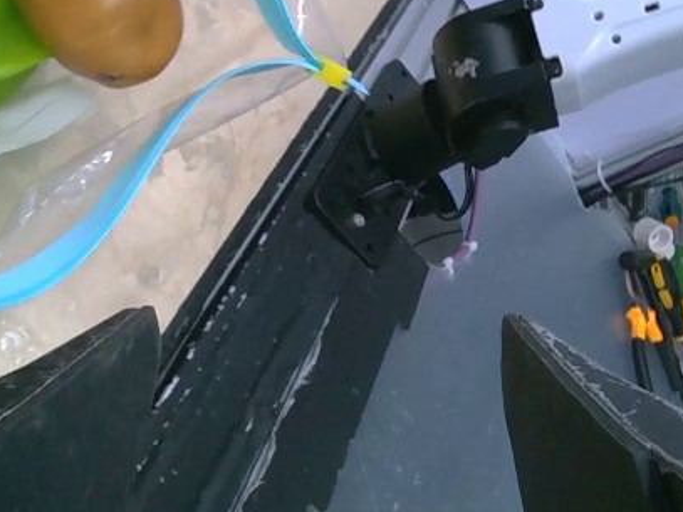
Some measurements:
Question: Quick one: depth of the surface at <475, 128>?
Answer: 44.5 centimetres

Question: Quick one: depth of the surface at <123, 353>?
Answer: 12.7 centimetres

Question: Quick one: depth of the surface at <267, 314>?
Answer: 41.1 centimetres

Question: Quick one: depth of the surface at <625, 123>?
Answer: 76.4 centimetres

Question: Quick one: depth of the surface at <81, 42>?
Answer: 26.9 centimetres

